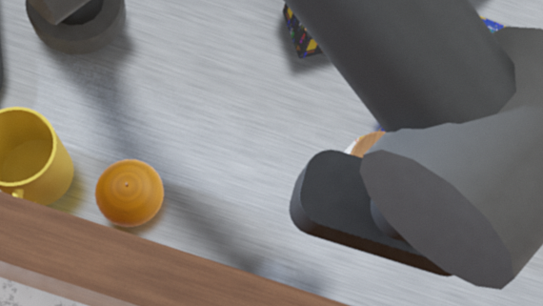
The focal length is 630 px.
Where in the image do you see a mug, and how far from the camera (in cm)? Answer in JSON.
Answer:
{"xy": [22, 155], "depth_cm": 76.1}

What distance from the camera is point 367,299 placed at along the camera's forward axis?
77.3cm

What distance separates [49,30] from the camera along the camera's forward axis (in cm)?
77.7

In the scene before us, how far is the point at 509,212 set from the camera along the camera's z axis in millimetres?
282

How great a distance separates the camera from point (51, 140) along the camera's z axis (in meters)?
0.761

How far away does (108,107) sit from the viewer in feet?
2.613

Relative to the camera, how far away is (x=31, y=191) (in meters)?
0.679

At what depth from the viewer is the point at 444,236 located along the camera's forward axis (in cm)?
32.3
